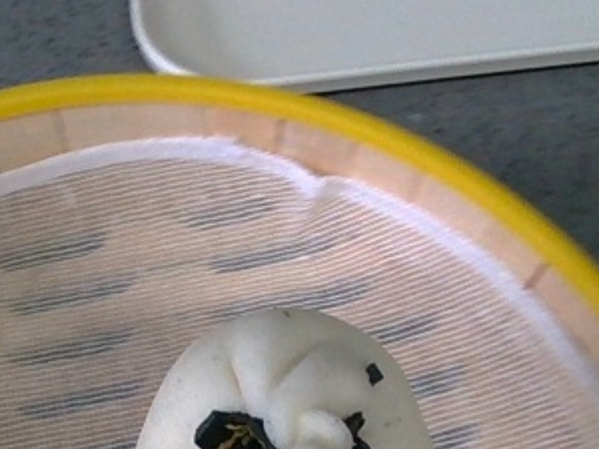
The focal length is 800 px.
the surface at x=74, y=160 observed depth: 7.4 inches
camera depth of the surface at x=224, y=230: 7.6 inches
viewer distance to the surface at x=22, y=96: 6.9 inches
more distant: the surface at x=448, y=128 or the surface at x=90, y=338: the surface at x=448, y=128
